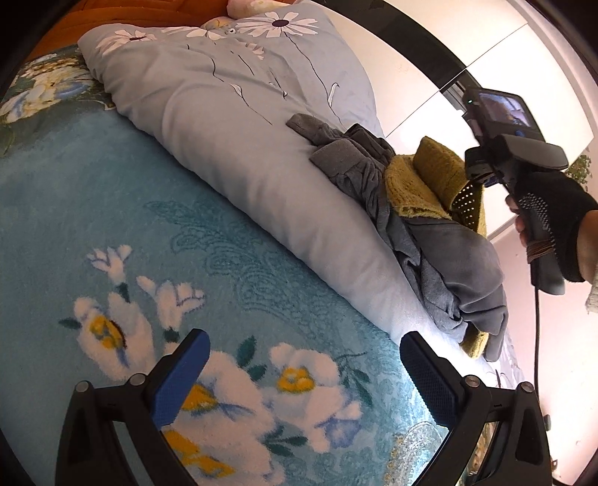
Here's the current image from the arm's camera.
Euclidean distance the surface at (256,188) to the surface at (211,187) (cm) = 5.5
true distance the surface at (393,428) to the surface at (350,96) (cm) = 97.7
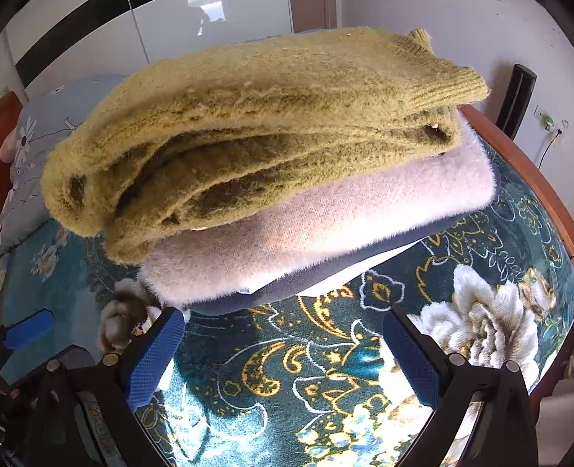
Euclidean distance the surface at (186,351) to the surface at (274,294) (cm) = 12.7
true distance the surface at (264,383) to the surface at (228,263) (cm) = 13.4
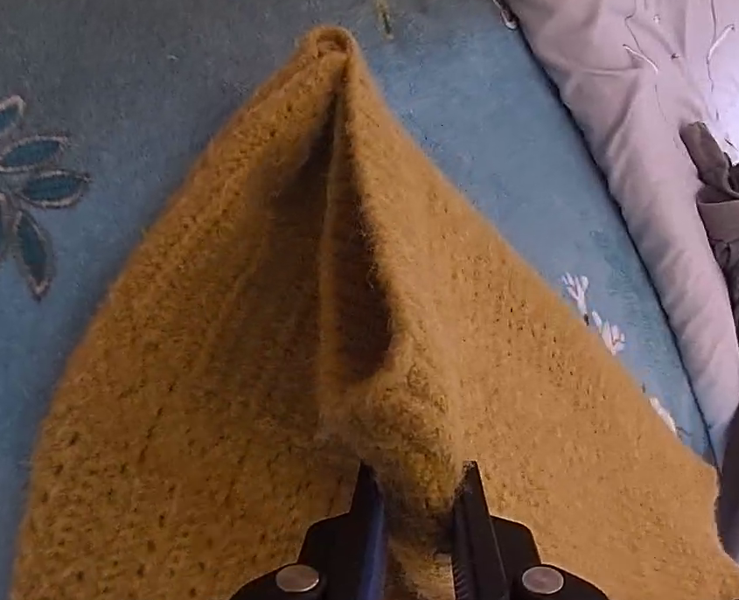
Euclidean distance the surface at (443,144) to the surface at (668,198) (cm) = 23.9
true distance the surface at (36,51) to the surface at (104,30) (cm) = 3.1
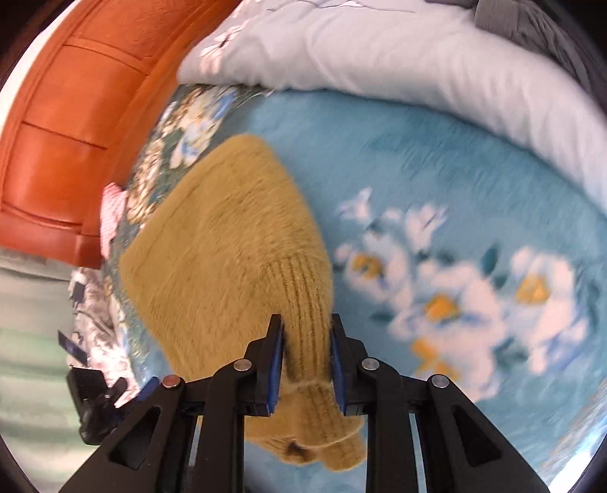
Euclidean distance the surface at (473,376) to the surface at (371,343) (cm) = 8.5
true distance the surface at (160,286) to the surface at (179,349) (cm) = 6.2
